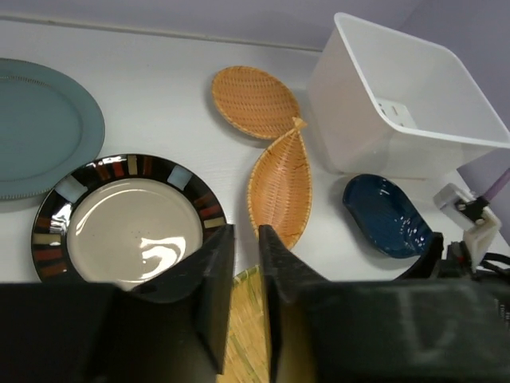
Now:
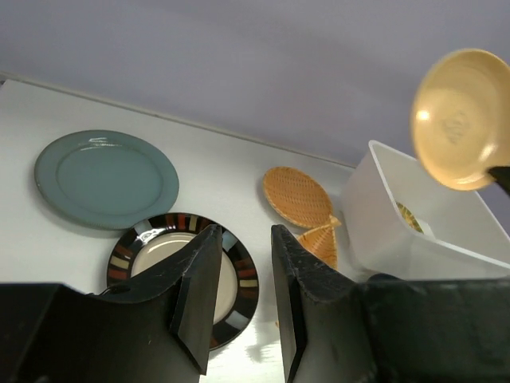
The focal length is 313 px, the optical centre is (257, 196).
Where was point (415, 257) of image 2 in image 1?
[396, 152]
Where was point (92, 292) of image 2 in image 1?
[24, 280]
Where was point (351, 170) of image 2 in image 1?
[316, 55]
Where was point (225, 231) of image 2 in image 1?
[174, 166]
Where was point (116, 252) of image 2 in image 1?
[39, 227]
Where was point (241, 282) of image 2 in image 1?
[206, 222]
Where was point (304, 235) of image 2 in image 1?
[268, 150]
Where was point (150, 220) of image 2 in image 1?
[75, 175]
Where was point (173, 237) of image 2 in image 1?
[110, 189]
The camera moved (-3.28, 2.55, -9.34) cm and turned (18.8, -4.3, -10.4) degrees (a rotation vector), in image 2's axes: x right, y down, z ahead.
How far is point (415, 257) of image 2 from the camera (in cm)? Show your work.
Same point in image 1: (396, 152)
Lens distortion: small
Corrected for the turn = (396, 152) rotated by (-18.8, 4.3, 10.4) degrees = (425, 285)
Parallax in y = 285 - 257 = 28 px
Pixels from centre = 285 - 196 = 89 px
Depth = (focal length * move down - pixels from centre * move ahead) / parallax = (313 * 2.55 - 89 * (-9.34)) / 28 = (798.15 - (-831.26)) / 28 = 1629.41 / 28 = 58.2 cm
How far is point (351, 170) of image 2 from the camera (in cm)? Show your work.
Same point in image 1: (316, 55)
Lens distortion: small
Corrected for the turn = (316, 55) rotated by (-18.8, 4.3, 10.4) degrees = (349, 178)
Parallax in y = 178 - 170 = 8 px, too small to triangulate
Depth by eye ~ 91.1 cm
